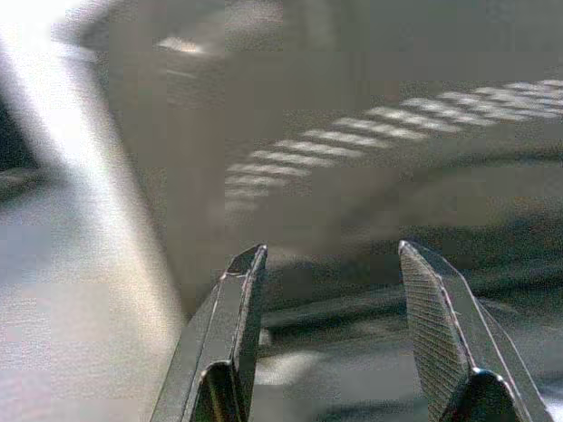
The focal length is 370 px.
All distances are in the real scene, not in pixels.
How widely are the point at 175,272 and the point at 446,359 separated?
259 mm

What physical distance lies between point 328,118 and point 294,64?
0.042 metres

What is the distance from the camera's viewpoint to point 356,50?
9.29 inches

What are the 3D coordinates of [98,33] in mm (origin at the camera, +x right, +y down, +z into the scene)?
(-126, -123, 253)

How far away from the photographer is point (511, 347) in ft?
0.222

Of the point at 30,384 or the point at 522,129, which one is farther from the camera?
the point at 30,384

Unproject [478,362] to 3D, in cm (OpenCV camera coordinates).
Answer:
(3.5, 2.7, 6.5)

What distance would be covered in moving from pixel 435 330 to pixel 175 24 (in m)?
0.247

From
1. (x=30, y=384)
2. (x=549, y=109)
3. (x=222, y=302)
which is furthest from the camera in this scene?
(x=30, y=384)

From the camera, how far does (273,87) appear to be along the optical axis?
24.9cm

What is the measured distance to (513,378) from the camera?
62 mm

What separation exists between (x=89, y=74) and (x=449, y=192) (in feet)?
0.898

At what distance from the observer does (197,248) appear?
293 millimetres

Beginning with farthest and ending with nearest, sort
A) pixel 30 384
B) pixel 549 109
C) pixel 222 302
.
1. pixel 30 384
2. pixel 549 109
3. pixel 222 302

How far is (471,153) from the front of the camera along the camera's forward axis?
251 millimetres

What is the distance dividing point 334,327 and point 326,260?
0.061m

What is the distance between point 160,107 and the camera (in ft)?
0.863

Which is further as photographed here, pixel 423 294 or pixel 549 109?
pixel 549 109

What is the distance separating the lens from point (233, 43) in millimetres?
243

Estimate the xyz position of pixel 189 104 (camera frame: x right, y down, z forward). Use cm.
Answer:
(-6.5, -7.5, 25.9)

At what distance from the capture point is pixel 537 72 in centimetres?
22.9

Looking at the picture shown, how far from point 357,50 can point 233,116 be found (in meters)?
0.093
